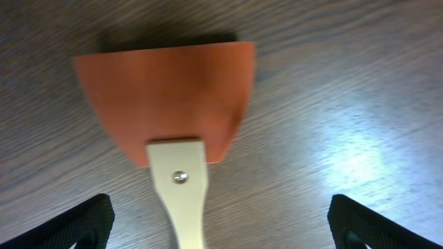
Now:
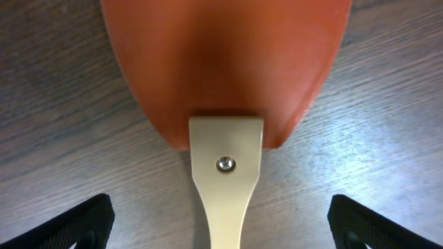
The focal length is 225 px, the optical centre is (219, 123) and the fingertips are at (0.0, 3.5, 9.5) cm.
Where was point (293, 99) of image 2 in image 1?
[225, 124]
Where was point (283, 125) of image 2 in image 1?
[220, 144]
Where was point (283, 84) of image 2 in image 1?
[213, 114]
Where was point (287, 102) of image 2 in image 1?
[220, 127]
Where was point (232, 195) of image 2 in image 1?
[189, 200]
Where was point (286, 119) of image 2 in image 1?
[222, 139]
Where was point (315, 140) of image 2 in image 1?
[254, 152]
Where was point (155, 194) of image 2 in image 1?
[134, 203]
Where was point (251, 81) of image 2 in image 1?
[189, 114]
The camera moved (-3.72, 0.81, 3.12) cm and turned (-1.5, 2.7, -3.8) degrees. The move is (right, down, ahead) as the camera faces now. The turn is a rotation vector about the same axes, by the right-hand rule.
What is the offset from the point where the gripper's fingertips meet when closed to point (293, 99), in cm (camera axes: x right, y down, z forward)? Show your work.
In image 1: (225, 124)
Lens distortion: small
With the camera's turn undone = (225, 124) rotated by (1.5, -2.7, 3.8) degrees = (215, 118)
Disparity in x = 215 - 293 = -78 px
Pixels from centre = 215 - 219 = -4 px
Depth = (focal length * move right - pixels from centre * move ahead) / disparity = (225 * (-3.72) - (-4) * 3.12) / (-78) = (-837 - (-12.48)) / (-78) = -824.52 / (-78) = 10.6 cm
Right of the camera = (x - centre x) * depth / focal length = (293 - 219) * 10.6 / 225 = 3.5 cm
Down from the camera = (y - centre y) * depth / focal length = (99 - 123) * 10.6 / 225 = -1.1 cm
Offset = (right, down, depth) - fingertips = (3.5, -1.1, 10.6) - (0.0, 3.5, 9.5) = (3.5, -4.6, 1.1) cm
Would the fingertips close on that exact spot? no
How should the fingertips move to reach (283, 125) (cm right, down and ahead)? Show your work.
In image 1: (220, 144)
Lens distortion: small
With the camera's turn undone = (220, 144) rotated by (1.5, -2.7, 3.8) degrees = (208, 138)
Disparity in x = 208 - 283 = -75 px
Pixels from centre = 208 - 219 = -11 px
Depth = (focal length * move right - pixels from centre * move ahead) / disparity = (225 * (-3.72) - (-11) * 3.12) / (-75) = (-837 - (-34.32)) / (-75) = -802.68 / (-75) = 10.7 cm
Right of the camera = (x - centre x) * depth / focal length = (283 - 219) * 10.7 / 225 = 3.0 cm
Down from the camera = (y - centre y) * depth / focal length = (125 - 123) * 10.7 / 225 = 0.1 cm
Offset = (right, down, depth) - fingertips = (3.0, 0.1, 10.7) - (0.0, 3.5, 9.5) = (3.0, -3.4, 1.2) cm
Would the fingertips close on that exact spot? no
